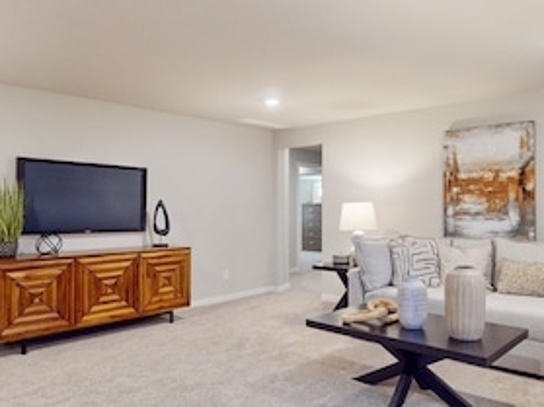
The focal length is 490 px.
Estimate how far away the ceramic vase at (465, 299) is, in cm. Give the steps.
Edges: (465, 265), (465, 342)
True size ≈ 39.5 cm
Size in the image = 342 - 265 = 77 px
Depth = focal length · true size / size in the image = 490 · 39.5 / 77 = 251.4 cm
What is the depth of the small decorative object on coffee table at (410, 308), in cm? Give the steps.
Edges: (412, 279), (412, 330)
True size ≈ 28.8 cm
Size in the image = 330 - 279 = 51 px
Depth = focal length · true size / size in the image = 490 · 28.8 / 51 = 276.7 cm
